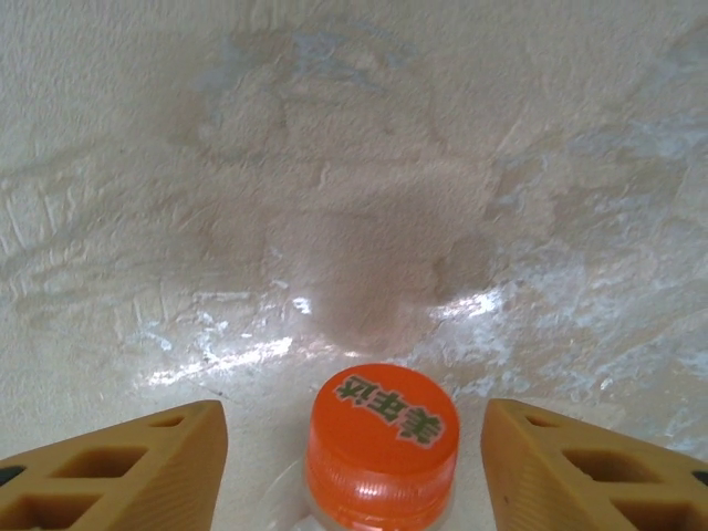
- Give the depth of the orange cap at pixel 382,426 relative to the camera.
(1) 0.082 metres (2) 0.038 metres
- (1) 0.082 metres
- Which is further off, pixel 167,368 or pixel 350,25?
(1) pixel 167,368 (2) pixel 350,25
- (1) pixel 167,368
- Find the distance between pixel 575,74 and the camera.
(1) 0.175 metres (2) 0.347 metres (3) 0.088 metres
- (3) 0.088 metres
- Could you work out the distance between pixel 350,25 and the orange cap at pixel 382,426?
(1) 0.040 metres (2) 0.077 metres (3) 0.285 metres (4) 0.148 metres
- (2) 0.077 metres
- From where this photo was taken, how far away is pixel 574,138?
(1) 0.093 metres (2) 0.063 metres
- (1) 0.093 metres
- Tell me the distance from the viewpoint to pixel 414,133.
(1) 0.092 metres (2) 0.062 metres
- (1) 0.092 metres
